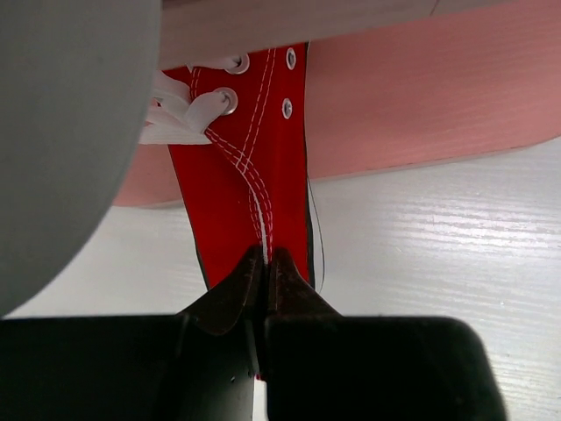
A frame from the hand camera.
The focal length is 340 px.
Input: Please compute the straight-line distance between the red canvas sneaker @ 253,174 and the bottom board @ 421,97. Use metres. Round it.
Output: Close to 0.12 m.
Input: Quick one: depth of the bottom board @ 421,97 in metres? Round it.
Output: That's 0.19 m.
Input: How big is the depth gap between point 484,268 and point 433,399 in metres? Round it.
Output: About 0.18 m further away.
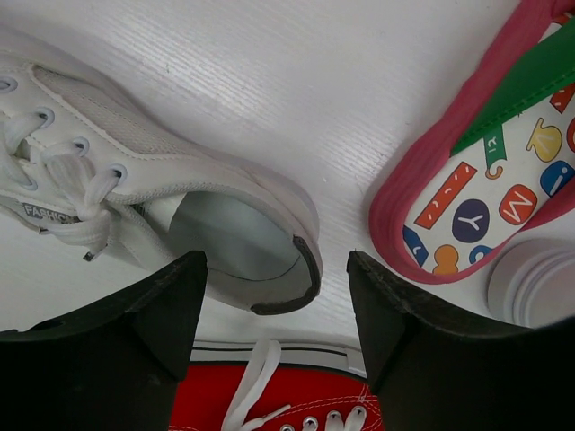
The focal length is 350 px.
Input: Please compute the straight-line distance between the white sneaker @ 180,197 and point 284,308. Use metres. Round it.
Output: Close to 0.07 m.
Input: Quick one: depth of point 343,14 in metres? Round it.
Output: That's 0.21 m.
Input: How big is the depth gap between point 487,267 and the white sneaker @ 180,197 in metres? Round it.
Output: About 0.10 m further away.
